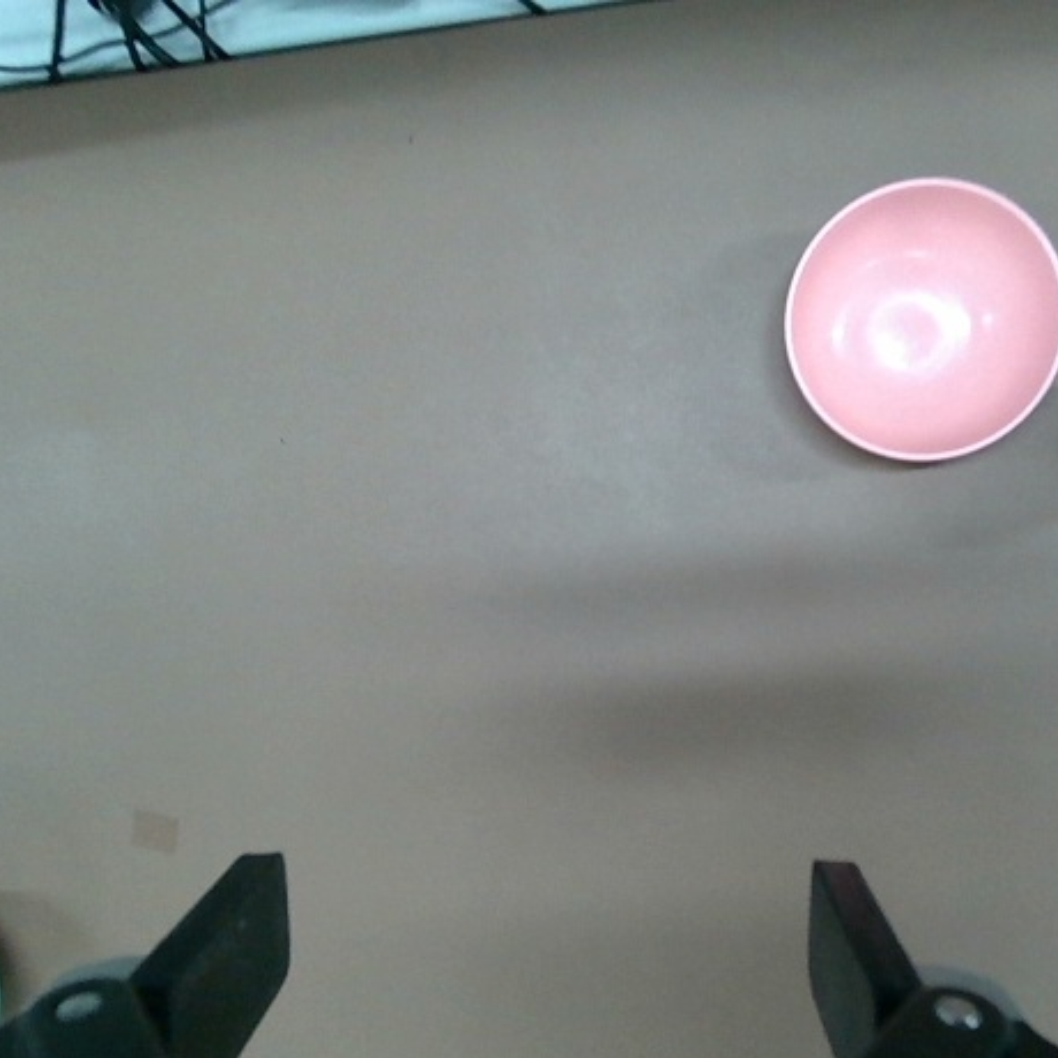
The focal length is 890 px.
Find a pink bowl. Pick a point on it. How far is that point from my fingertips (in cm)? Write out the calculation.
Where the fingertips would meet: at (556, 879), depth ≈ 16.4 cm
Pink bowl: at (928, 297), depth ≈ 46.8 cm
Ahead = object depth - fingertip depth = 46.8 - 16.4 = 30.4 cm
Right of the fingertips ≈ 17.6 cm
Down from the fingertips ≈ -19.6 cm
Distance = √(ahead² + right² + down²) = √(30.4² + 17.6² + (-19.6)²) = 40.2 cm
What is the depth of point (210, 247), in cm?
52.2
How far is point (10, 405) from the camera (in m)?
0.543
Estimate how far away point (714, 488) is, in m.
0.503
